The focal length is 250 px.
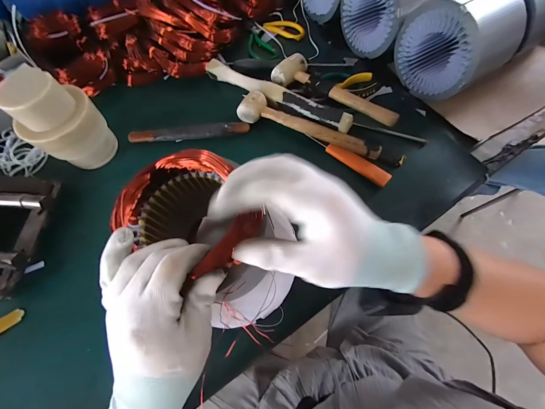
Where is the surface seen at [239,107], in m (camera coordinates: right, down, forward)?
(-0.061, -0.181, 0.472)

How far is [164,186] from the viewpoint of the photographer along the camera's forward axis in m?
0.28

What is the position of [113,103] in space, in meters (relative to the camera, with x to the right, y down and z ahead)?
(-0.360, -0.229, 0.571)

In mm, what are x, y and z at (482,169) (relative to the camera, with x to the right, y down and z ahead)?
(358, -60, 431)

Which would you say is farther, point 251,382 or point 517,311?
point 251,382

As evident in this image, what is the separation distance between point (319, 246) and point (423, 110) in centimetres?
46.4

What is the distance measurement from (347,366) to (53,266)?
0.52m

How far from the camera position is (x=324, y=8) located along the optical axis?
58.8 centimetres

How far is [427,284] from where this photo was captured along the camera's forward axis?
221mm

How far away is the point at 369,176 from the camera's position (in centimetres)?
41.8

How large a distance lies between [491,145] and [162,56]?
684mm

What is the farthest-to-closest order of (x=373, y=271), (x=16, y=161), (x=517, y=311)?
(x=16, y=161), (x=517, y=311), (x=373, y=271)

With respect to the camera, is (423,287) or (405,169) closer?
(423,287)

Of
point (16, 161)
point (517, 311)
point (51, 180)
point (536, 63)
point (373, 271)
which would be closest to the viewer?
point (373, 271)

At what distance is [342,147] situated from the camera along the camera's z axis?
438 mm

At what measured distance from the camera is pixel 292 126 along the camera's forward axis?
46.2 centimetres

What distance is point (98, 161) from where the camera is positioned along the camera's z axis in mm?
462

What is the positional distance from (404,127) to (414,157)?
0.252 ft

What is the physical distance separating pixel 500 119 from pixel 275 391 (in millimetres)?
660

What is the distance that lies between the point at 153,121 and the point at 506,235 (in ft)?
5.57

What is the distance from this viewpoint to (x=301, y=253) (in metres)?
0.18

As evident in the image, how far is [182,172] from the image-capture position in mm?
283

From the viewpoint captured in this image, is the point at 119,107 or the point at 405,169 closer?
the point at 405,169
